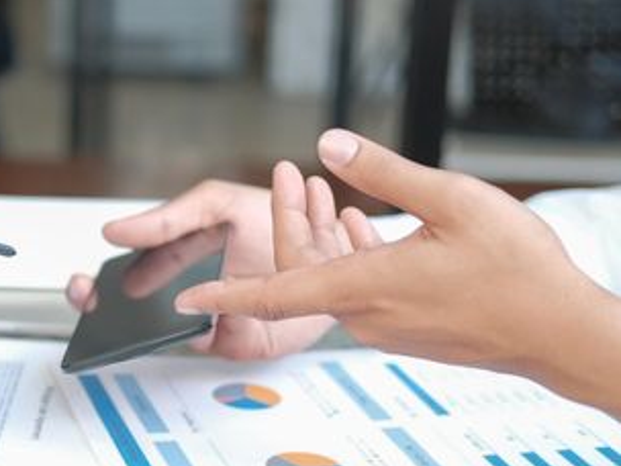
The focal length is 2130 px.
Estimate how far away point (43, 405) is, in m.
0.990
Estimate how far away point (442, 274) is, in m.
0.847
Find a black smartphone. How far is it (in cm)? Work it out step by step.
Location: (144, 301)
Opposite edges: (64, 368), (225, 234)
Size in pixels = sqrt((225 - 64)^2 + (368 - 234)^2) = 209 px
Real size: about 10.0 cm
Depth = focal length * real size / size in pixels = 2130 * 10.0 / 209 = 101.9 cm
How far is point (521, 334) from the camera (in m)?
0.851
